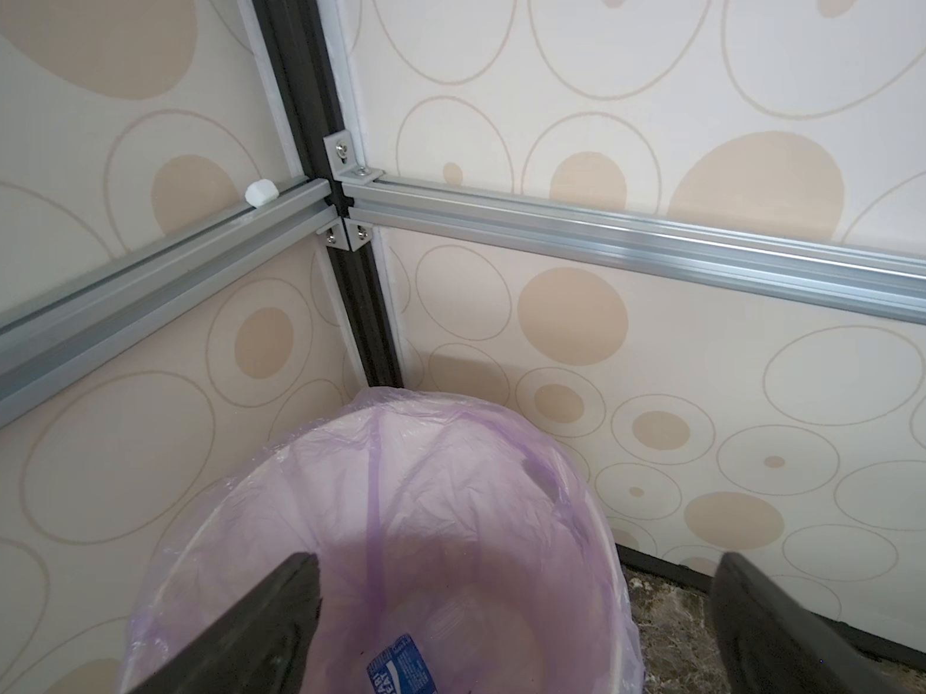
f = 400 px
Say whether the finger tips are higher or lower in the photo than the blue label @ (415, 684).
In the photo, the finger tips appear higher than the blue label @ (415, 684).
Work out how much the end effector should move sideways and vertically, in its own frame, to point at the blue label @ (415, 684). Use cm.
Go 8.4 cm to the left and 30.6 cm down.
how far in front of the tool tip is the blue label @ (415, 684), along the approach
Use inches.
Something like 4.9 in.
